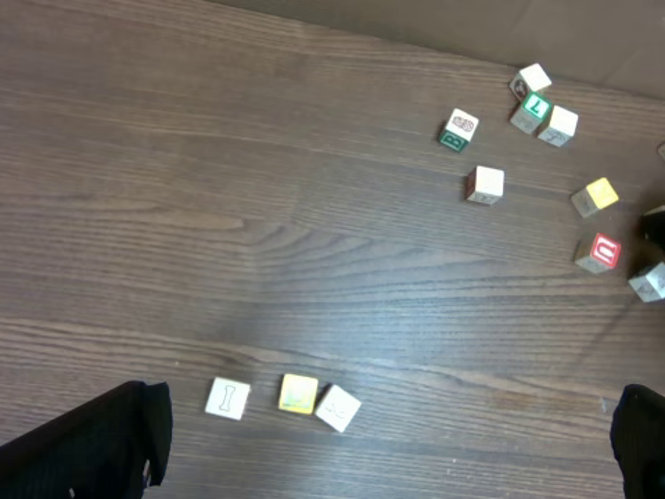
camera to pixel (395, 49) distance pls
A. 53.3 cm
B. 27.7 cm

A

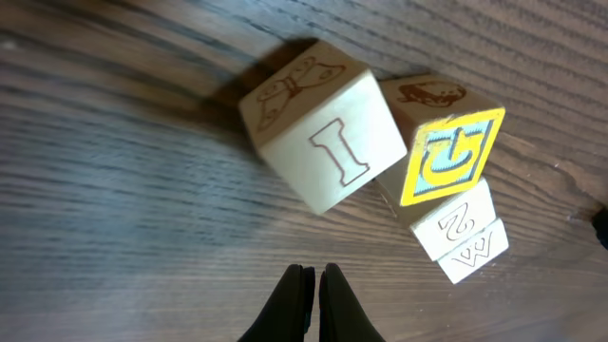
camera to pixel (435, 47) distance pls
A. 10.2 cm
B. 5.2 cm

A

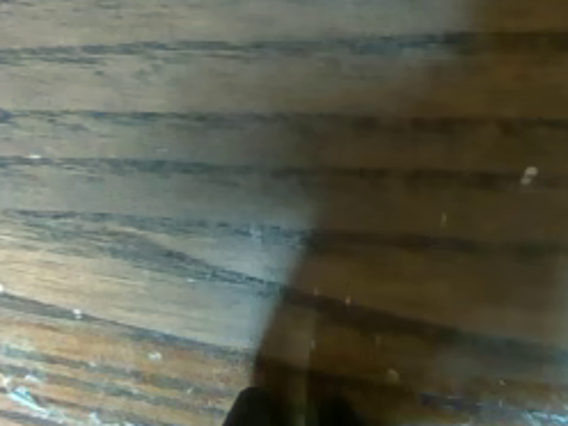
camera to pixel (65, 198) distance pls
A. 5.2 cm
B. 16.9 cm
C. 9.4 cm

C

